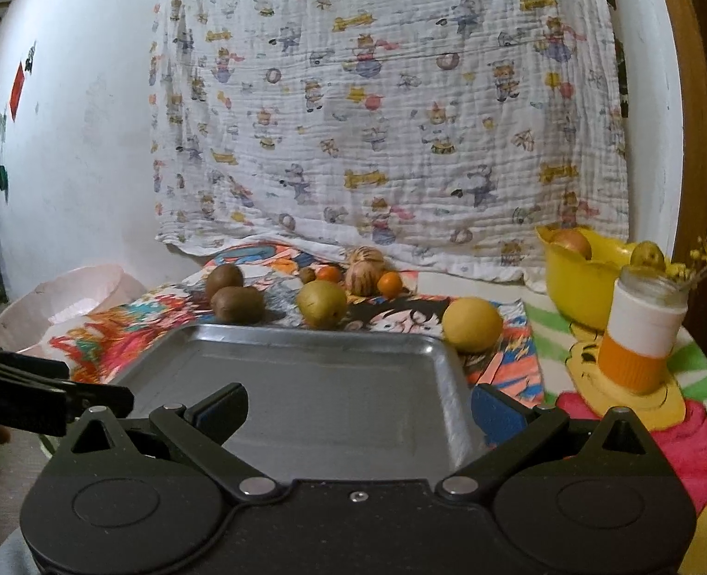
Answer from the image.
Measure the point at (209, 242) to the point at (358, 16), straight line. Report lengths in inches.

approx. 21.8 inches

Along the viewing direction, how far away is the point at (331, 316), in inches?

approx. 14.7 inches

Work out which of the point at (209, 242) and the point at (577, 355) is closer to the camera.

the point at (577, 355)

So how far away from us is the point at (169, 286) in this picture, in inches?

approx. 18.9 inches

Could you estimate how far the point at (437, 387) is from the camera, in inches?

approx. 11.1 inches

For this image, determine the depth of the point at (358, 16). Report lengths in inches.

approx. 18.0 inches

